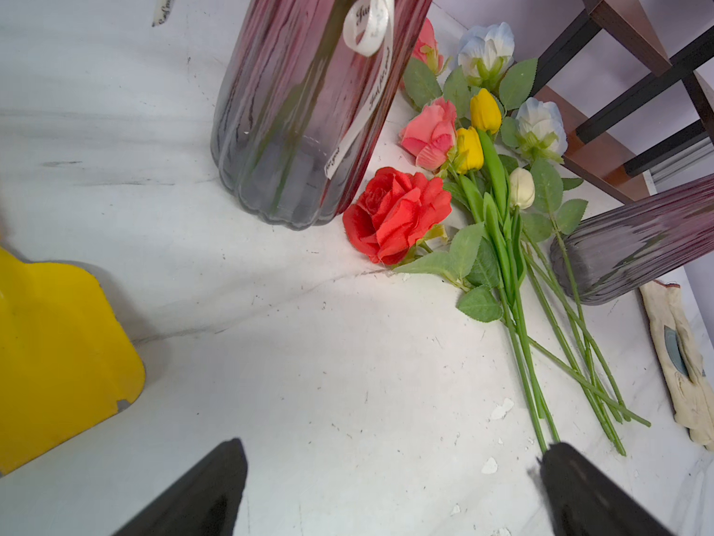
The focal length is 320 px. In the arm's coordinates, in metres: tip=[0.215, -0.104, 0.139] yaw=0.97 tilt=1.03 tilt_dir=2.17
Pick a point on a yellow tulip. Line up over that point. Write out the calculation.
Yellow tulip: at (484, 109)
Spot straight below the gripper: (291, 454)
Error right in the image: about 0.156 m
Error up in the image: about 0.326 m
Image right, in the arm's axes = (cos(yaw), sin(yaw)) = (cos(0.97), sin(0.97)) = (0.565, 0.825)
Image up, in the arm's axes = (-sin(yaw), cos(yaw)) = (-0.825, 0.565)
Move = error right * image right + error up * image up = 0.156 * (0.565, 0.825) + 0.326 * (-0.825, 0.565) = (-0.181, 0.313) m
New position = tip + move = (0.215, -0.104) + (-0.181, 0.313) = (0.034, 0.209) m
Length of the move = sqrt((-0.181)^2 + 0.313^2) = 0.362 m
Lined up to begin with (within 0.02 m)? 0.362 >= 0.02, so no
